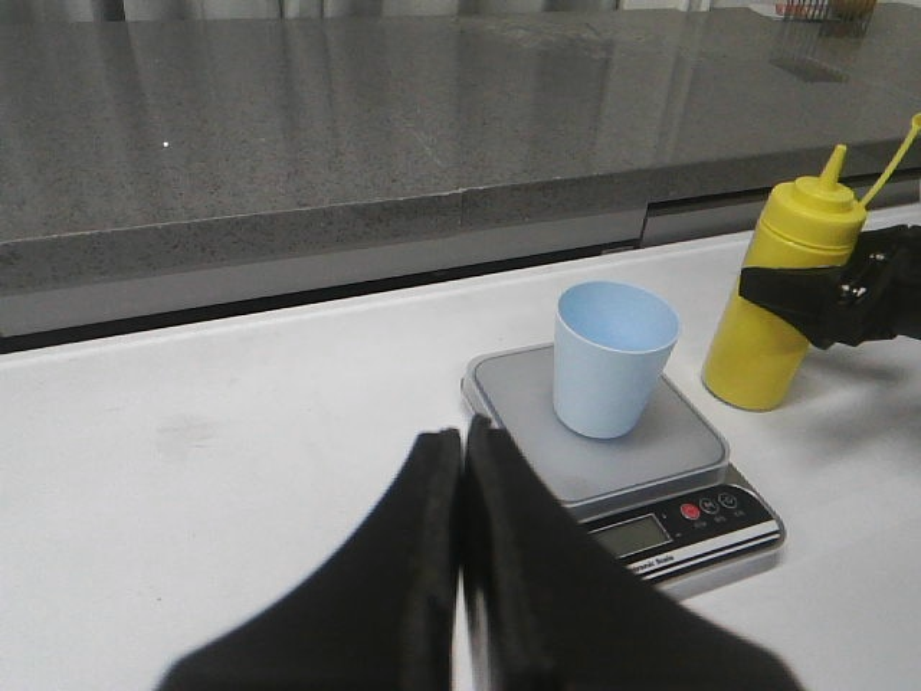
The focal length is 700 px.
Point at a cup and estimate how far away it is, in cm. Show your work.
Position in the image: (615, 334)
Opposite edges: (607, 437), (621, 284)
Span in pixels = sqrt((621 - 607)**2 + (437 - 284)**2) = 154 px
True span ~ 9.8 cm
Distance = focal length * true span / span in pixels = 700 * 9.8 / 154 = 44.5 cm
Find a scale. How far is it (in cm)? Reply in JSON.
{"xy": [659, 495], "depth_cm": 44.2}
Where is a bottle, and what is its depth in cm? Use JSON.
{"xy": [813, 216], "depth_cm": 45.1}
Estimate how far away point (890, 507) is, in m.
0.472
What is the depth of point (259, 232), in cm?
56.0
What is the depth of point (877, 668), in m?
0.378
